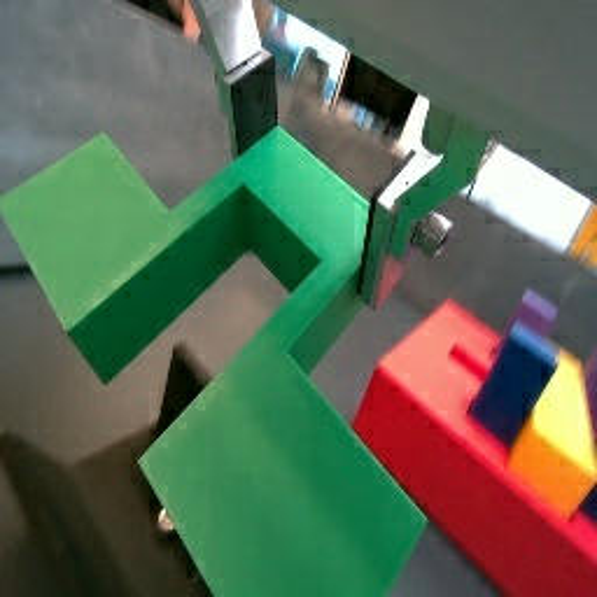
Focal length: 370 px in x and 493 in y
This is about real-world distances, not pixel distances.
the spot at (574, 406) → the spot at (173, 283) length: 29.9 cm
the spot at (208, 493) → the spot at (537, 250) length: 51.1 cm
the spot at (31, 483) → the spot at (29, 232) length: 6.9 cm
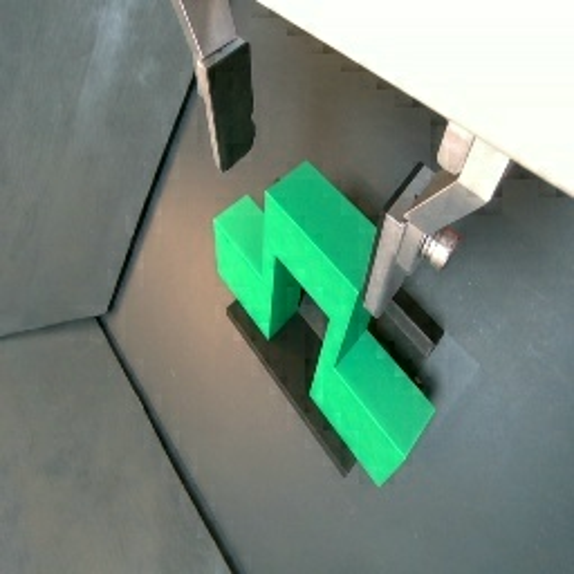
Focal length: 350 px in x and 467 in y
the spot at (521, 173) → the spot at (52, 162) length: 37.9 cm
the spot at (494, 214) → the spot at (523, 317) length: 4.8 cm
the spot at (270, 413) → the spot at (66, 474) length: 20.7 cm
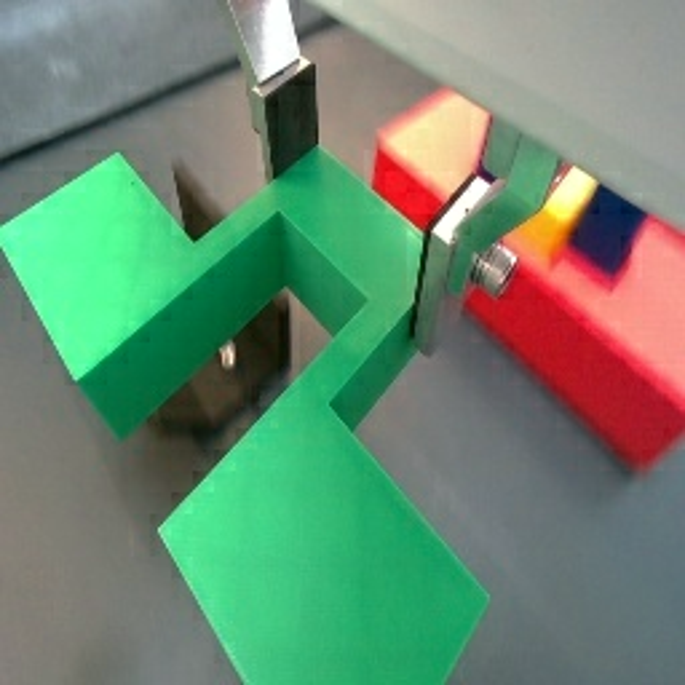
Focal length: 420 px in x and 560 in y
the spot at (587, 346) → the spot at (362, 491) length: 19.7 cm
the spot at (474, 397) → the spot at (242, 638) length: 21.2 cm
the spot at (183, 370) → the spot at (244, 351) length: 11.6 cm
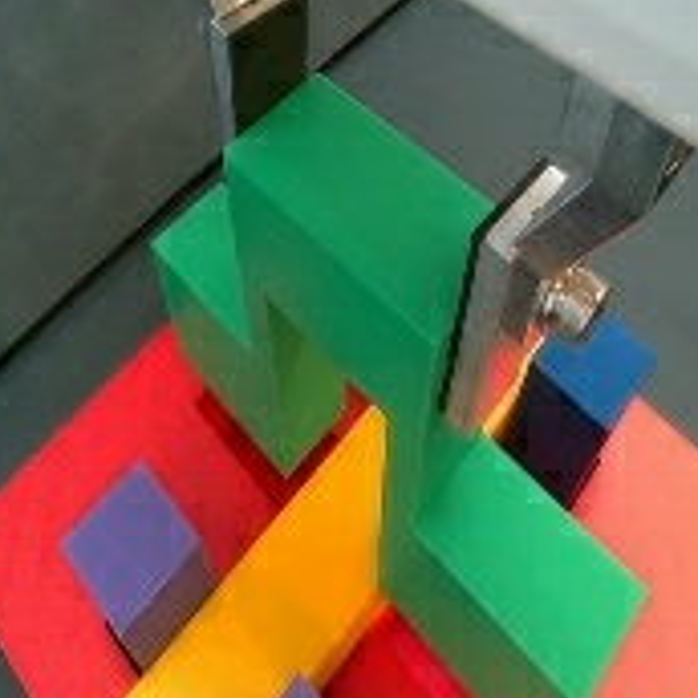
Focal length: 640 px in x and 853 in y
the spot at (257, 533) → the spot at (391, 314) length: 13.1 cm
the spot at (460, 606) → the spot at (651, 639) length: 9.9 cm
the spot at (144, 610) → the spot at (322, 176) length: 10.1 cm
